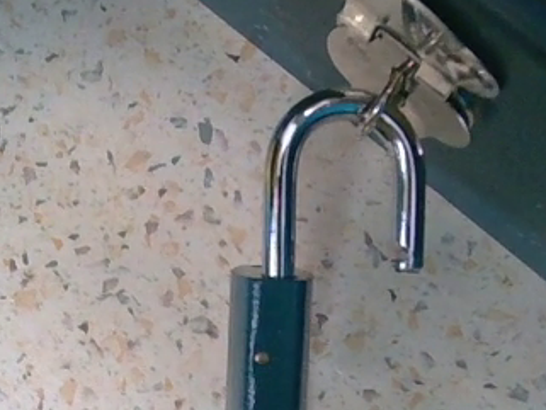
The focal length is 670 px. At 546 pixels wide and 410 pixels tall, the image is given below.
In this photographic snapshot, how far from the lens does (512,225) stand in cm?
10.6

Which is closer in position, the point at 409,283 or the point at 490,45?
the point at 490,45

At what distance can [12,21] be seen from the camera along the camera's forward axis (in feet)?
0.47

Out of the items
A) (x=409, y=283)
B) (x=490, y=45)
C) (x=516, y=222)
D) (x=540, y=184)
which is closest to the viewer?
(x=490, y=45)

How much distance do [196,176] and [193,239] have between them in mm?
13

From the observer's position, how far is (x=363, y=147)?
5.12 inches

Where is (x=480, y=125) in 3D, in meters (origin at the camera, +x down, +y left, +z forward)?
(-0.009, -0.024, 0.078)

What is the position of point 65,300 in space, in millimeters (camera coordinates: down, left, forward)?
(19, 42, 132)

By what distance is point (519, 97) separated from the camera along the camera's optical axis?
0.06m

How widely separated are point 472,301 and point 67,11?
101 mm

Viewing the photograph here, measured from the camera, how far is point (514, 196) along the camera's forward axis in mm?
92

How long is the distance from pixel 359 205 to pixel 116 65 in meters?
0.06

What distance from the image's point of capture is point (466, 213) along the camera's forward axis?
0.12m

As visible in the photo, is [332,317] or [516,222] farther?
[332,317]

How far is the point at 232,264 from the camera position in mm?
129

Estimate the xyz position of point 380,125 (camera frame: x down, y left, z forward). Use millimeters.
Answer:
(-10, -13, 84)

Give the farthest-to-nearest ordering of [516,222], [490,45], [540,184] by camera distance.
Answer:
[516,222]
[540,184]
[490,45]

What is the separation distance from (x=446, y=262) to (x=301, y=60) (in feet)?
0.15

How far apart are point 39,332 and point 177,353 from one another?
29mm

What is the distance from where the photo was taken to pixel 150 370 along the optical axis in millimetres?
128

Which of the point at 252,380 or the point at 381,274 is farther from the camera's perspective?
the point at 381,274

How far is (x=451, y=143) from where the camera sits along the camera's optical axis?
8.7cm
